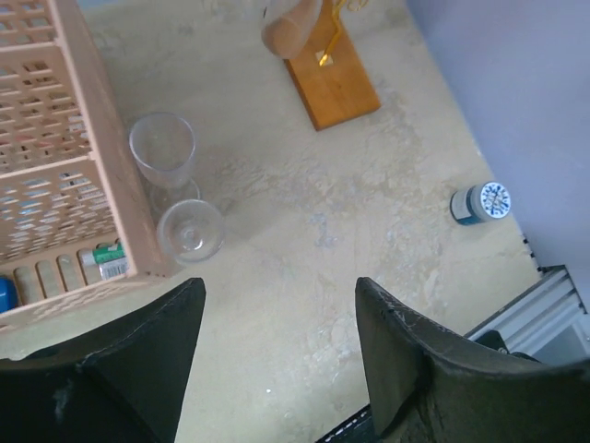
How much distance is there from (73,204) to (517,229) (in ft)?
2.299

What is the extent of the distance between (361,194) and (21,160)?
17.55 inches

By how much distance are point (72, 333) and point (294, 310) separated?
29.0 cm

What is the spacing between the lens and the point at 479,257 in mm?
630

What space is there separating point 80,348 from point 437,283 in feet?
1.956

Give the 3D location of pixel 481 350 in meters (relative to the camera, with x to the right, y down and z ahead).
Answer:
(0.039, 0.027, 0.076)

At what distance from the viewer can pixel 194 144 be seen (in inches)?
12.35

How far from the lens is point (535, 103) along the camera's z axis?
572 mm

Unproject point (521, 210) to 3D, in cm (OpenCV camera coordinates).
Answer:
(42.3, -2.6, 67.8)

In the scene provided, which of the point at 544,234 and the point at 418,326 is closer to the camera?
the point at 418,326

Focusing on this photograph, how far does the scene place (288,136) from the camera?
56.5 cm

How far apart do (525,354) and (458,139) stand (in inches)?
15.59

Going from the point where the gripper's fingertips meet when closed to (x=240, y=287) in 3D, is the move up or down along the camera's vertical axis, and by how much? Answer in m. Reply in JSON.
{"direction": "down", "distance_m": 0.064}

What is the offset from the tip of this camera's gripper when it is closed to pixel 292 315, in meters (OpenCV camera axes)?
(-0.002, 0.107, 0.377)

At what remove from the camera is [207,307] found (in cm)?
49.4

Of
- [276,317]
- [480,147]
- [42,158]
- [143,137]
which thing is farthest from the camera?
[480,147]

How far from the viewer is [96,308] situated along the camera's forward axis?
45.6 cm

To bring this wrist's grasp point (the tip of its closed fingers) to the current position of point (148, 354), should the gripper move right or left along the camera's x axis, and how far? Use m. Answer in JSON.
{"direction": "left", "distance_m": 0.030}

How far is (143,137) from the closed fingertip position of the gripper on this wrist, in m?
0.227

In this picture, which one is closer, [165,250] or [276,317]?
[165,250]

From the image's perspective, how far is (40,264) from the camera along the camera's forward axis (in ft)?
1.455

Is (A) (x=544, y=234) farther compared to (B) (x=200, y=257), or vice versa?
(A) (x=544, y=234)

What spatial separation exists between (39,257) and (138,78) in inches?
10.90

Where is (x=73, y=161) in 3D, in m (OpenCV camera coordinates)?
(-0.144, -0.040, 0.225)

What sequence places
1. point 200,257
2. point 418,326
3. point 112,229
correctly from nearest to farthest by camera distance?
point 418,326, point 200,257, point 112,229

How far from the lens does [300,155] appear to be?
0.566 meters

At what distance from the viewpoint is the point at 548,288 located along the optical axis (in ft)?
2.146
